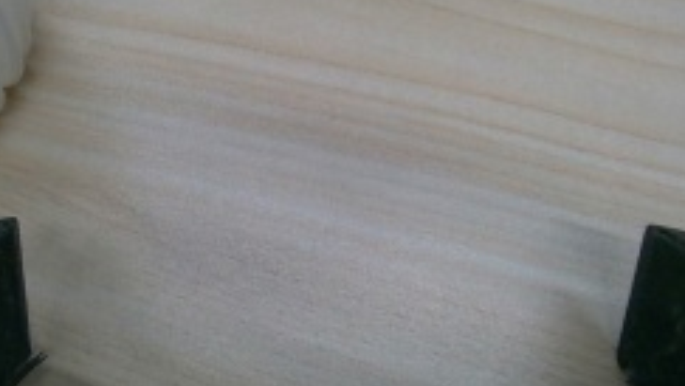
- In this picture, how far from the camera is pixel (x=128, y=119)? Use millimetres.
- Maybe 160 millimetres.
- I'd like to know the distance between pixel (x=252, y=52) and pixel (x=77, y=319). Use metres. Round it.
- They're about 0.09 metres apart.
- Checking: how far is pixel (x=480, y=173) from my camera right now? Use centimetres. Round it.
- 16 centimetres, roughly.
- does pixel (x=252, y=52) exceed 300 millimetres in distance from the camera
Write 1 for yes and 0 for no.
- 0
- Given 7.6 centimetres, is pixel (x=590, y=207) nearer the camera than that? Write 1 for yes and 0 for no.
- 0
